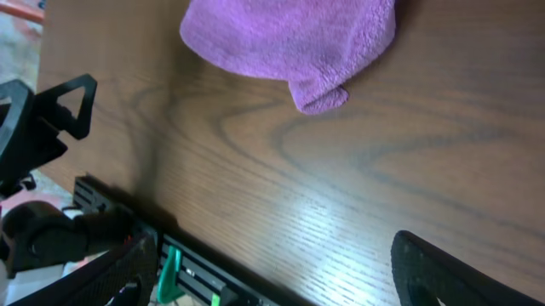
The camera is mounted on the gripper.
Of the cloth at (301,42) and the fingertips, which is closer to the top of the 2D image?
the cloth at (301,42)
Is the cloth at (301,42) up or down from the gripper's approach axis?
up
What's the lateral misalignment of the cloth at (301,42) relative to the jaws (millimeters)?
31 millimeters right
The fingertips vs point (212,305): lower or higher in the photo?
higher
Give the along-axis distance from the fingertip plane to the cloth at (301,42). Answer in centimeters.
roughly 22.6 centimeters
